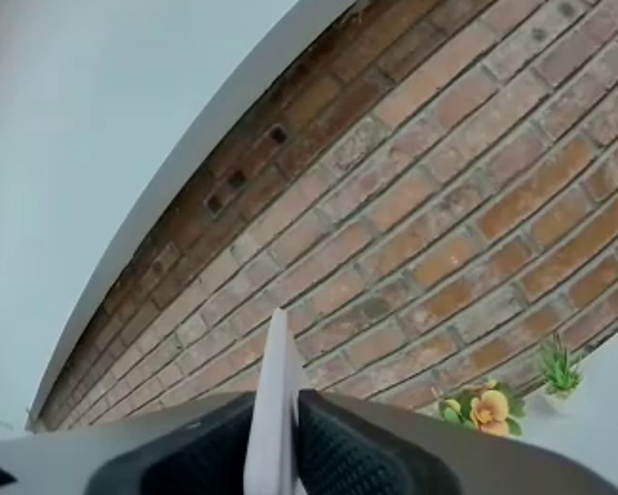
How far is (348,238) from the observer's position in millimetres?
497

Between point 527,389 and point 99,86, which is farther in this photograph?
point 99,86

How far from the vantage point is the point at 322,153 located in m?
0.494

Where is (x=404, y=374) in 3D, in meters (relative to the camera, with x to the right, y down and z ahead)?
(0.174, 0.227, 0.487)

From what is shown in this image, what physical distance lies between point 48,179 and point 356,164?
2.570 ft

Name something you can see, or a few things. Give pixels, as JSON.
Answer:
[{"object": "calculator", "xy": [278, 414]}]

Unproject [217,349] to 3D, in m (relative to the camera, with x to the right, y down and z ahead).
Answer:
(-0.212, 0.240, 0.634)

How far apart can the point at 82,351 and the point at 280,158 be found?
1.085 metres

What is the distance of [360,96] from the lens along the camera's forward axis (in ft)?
1.500

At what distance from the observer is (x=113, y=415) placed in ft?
2.930

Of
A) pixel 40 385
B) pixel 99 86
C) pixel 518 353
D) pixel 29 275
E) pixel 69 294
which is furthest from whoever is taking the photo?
pixel 40 385

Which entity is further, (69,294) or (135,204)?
(69,294)

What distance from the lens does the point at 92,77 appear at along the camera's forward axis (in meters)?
0.484

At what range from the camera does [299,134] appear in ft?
1.651

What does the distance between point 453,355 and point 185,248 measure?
59.2 centimetres

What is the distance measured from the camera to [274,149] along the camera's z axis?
1.718 feet

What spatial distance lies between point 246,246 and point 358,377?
1.109ft

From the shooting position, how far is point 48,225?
613mm
